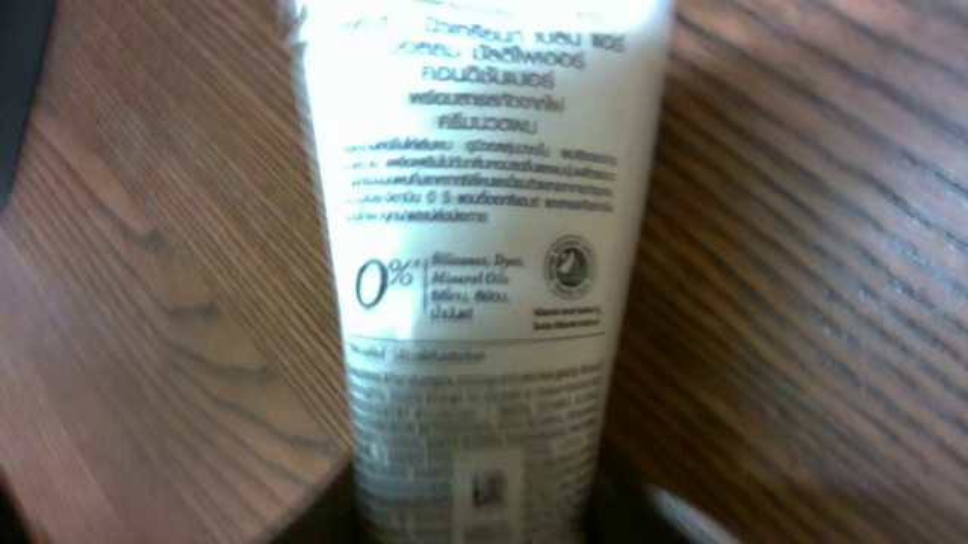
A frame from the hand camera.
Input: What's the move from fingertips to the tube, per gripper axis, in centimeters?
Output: Right 0.1 cm, then up 6.6 cm, then back 1.2 cm.
